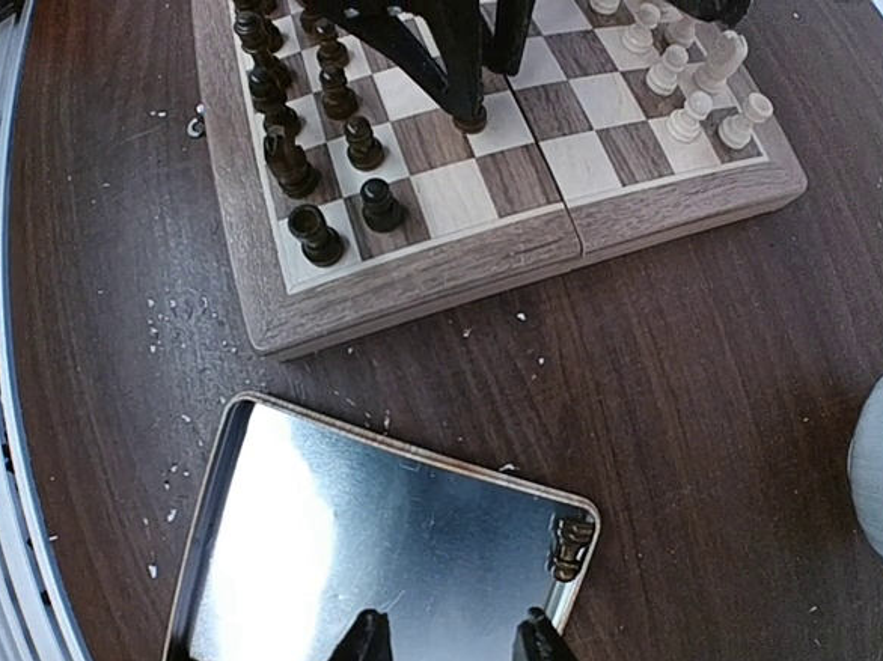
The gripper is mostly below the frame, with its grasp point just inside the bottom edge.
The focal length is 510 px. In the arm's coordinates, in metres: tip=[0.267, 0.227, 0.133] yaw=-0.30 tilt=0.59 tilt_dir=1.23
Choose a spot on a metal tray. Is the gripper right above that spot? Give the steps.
Metal tray: at (255, 452)
Spot straight below the gripper: (442, 533)
Error right in the image ≈ -0.083 m
Error up in the image ≈ 0.034 m
Image right, in the arm's axes = (cos(yaw), sin(yaw)) = (cos(-0.30), sin(-0.30)) = (0.955, -0.296)
Image up, in the arm's axes = (-sin(yaw), cos(yaw)) = (0.296, 0.955)
Move = error right × image right + error up × image up = -0.083 × (0.955, -0.296) + 0.034 × (0.296, 0.955) = (-0.069, 0.057) m
Target = tip + move = (0.267, 0.227) + (-0.069, 0.057) = (0.198, 0.284) m
Distance to move = √((-0.069)² + 0.057²) = 0.089 m
Lined up (within 0.02 m)? 0.089 ≥ 0.02, so no
